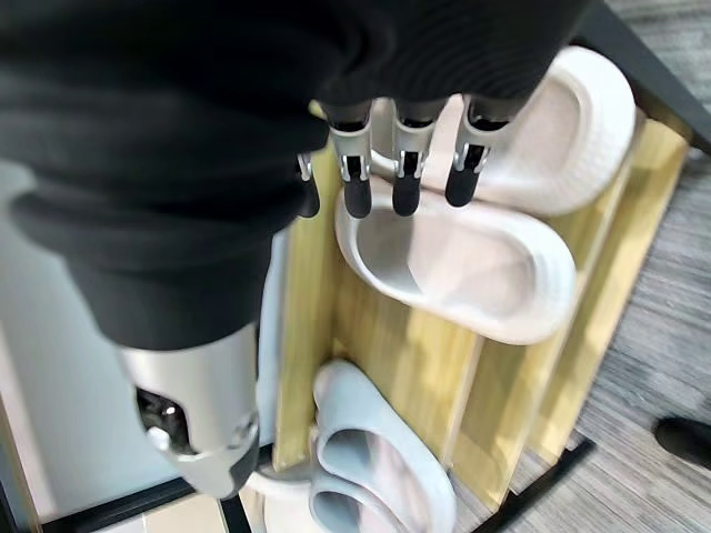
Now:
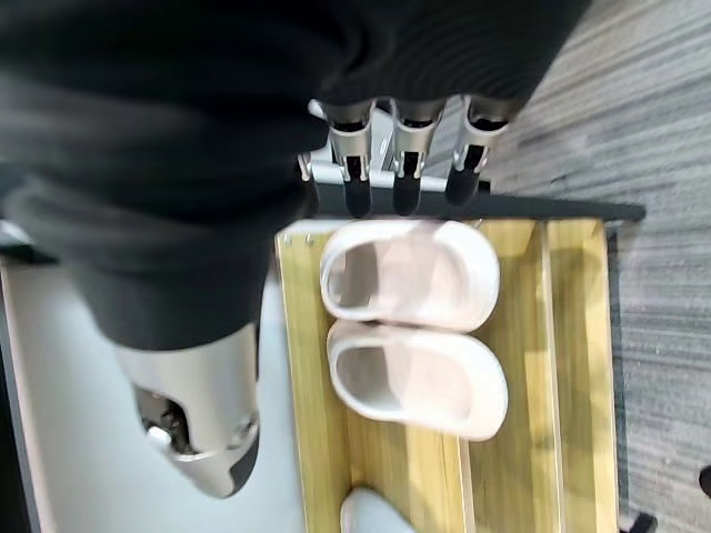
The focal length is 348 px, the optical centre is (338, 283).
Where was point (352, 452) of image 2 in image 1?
[341, 327]
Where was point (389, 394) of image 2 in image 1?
[406, 273]
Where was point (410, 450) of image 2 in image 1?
[409, 336]
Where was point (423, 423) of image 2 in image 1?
[444, 313]
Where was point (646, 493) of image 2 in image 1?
[596, 423]
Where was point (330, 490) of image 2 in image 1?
[310, 353]
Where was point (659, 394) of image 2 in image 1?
[651, 344]
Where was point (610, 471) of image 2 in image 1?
[576, 401]
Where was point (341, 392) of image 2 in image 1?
[359, 259]
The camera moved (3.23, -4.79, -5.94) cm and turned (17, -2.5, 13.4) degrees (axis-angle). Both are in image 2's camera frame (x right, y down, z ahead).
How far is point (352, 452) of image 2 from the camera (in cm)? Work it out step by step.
In image 1: (341, 327)
Lens distortion: small
Corrected for the turn = (341, 327) rotated by (-17, 2.5, -13.4) degrees = (381, 435)
Shift in x = 381 - 352 = 29 px
Pixels from centre = 381 - 338 = 43 px
Depth = (focal length × move right - pixels from centre × move ahead) / shift = (348 × 3.23 - 43 × (-5.94)) / 29 = (1124.04 - (-255.42)) / 29 = 1379.46 / 29 = 47.6 cm
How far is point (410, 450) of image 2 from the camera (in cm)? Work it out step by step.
In image 1: (409, 336)
Lens distortion: small
Corrected for the turn = (409, 336) rotated by (-17, 2.5, -13.4) degrees = (456, 428)
Shift in x = 456 - 410 = 46 px
Pixels from centre = 456 - 338 = 118 px
Depth = (focal length × move right - pixels from centre × move ahead) / shift = (348 × 3.23 - 118 × (-5.94)) / 46 = (1124.04 - (-700.92)) / 46 = 1824.96 / 46 = 39.7 cm
